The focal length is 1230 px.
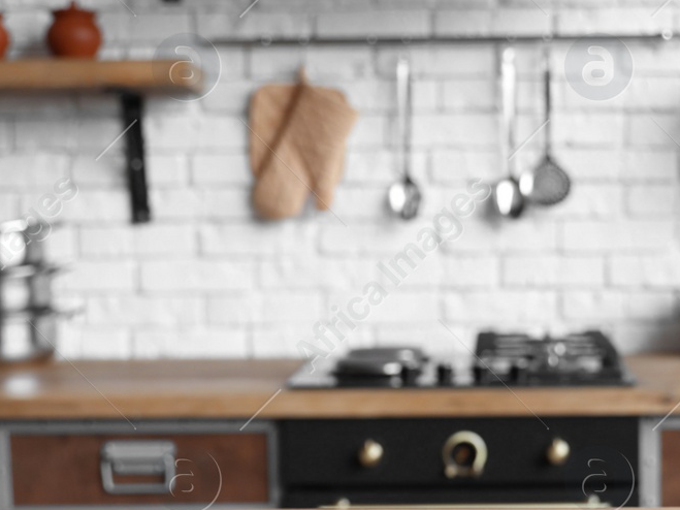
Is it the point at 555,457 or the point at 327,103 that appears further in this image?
the point at 327,103

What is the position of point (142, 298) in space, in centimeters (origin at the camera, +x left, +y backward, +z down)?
(49, -308, 11)

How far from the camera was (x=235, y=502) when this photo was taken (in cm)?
237

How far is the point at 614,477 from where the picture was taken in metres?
2.31

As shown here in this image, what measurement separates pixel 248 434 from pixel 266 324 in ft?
2.29

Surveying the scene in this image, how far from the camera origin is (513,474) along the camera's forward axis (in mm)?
2308

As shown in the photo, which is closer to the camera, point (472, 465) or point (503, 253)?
point (472, 465)

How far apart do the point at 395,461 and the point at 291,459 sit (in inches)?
7.9

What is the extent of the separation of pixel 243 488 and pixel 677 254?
1.27m

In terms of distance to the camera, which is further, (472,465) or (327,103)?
(327,103)

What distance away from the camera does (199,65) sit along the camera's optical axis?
3037 mm

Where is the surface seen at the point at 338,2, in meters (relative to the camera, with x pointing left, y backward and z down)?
(0.00, -3.02, -0.62)

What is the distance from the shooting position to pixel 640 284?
2999 mm

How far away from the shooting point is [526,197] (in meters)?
2.98

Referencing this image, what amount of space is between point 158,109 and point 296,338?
0.66 meters

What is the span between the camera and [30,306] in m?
2.78

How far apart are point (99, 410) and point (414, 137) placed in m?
1.08

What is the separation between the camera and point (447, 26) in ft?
9.86

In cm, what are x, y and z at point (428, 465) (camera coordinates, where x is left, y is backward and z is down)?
(-17, -232, 40)

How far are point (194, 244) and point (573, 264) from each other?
0.94m

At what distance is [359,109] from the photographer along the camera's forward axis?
119 inches
